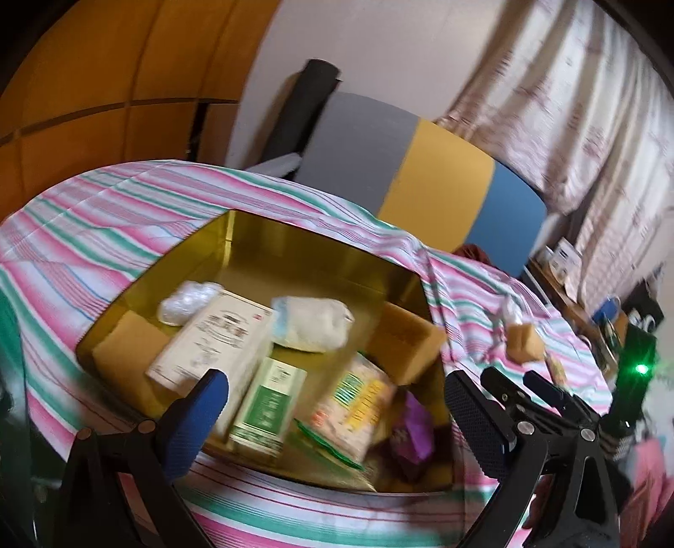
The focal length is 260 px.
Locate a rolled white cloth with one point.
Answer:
(312, 323)

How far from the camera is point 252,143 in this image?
1.17 m

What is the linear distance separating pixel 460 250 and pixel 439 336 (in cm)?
65.7

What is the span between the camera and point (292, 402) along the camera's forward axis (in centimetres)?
16.0

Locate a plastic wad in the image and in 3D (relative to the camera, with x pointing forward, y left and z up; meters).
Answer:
(190,299), at (0.197, 0.123, -0.004)

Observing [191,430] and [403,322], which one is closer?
[191,430]

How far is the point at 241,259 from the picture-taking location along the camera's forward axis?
1.058ft

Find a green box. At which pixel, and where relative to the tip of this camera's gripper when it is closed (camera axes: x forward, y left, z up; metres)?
(270, 409), offset (0.019, 0.041, -0.038)

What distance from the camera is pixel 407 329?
22.8cm

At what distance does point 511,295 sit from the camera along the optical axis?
20.76 inches

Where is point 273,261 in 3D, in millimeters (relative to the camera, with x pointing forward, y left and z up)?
(340, 83, 46)

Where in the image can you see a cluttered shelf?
(565,261)

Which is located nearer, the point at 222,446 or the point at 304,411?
the point at 222,446

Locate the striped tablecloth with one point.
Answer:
[105,219]

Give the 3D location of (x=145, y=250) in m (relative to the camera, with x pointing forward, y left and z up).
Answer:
(0.263, 0.241, 0.057)

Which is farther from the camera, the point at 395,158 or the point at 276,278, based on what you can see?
the point at 395,158

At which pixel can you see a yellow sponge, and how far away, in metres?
(127, 350), 0.139 metres

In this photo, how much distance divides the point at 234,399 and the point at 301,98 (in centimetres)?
117.4

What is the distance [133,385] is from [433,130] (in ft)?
3.79

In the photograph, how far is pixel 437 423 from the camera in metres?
0.18

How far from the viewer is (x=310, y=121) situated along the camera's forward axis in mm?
932

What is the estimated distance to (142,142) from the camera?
57.3 centimetres

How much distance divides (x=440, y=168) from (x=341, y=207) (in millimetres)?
628
